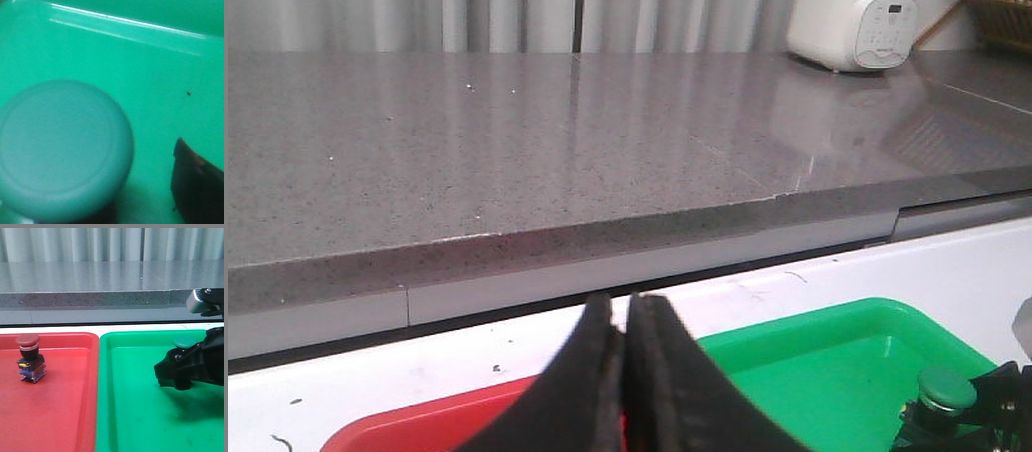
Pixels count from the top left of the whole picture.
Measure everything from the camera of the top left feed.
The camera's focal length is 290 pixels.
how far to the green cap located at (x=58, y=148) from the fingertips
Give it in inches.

1.9 inches

